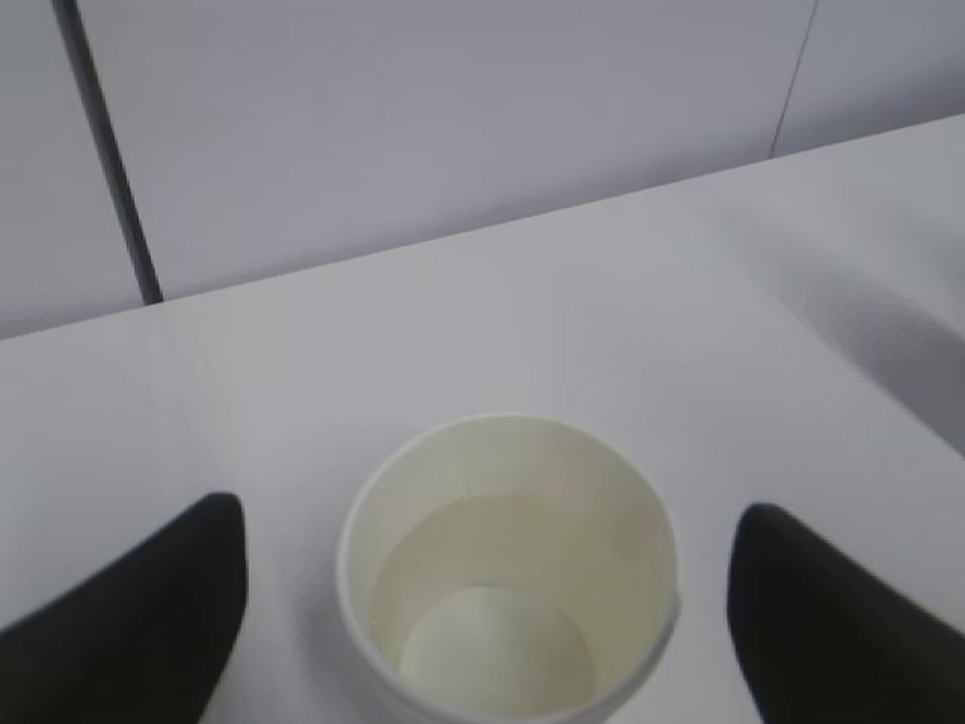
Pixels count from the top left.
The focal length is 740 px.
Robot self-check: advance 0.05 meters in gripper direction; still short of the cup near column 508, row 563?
Yes
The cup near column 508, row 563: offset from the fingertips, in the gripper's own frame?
Right by 0.005 meters, down by 0.069 meters, forward by 0.081 meters
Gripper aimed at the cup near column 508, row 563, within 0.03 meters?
No
